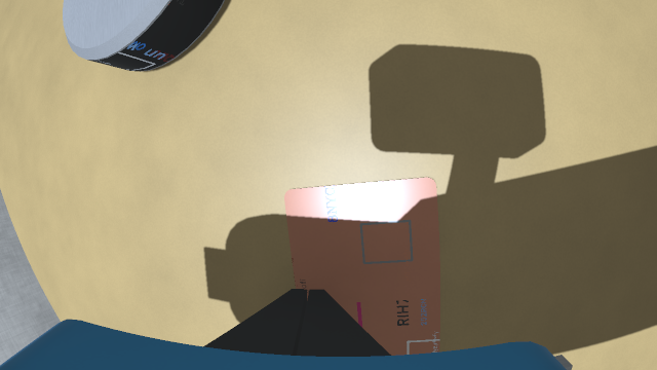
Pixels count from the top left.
Quick one: depth of the card seen at (373,256), in centimetres? Roughly is fine. Write numbers in words.
Answer:
Eleven centimetres.
Depth of point (565,80) from the viewer, in centimetres? Roughly is fine. Write numbers in words.
Answer:
Nine centimetres.
Of point (196,74) and point (134,325), which is a longer way from the camera?
Answer:
Point (134,325).
Using depth, how far is the card seen at (373,256) from point (196,74), in centimetres? Roughly is fine. Write numbers in words.
Answer:
Ten centimetres.
how far away is point (332,12) from the camera in this shot
Give it in centimetres. Roughly is fine. Write numbers in words.
Answer:
Eleven centimetres.
Give me the depth of point (169,152). Give it in centimetres. Roughly is fine. Write numbers in words.
Answer:
Thirteen centimetres.
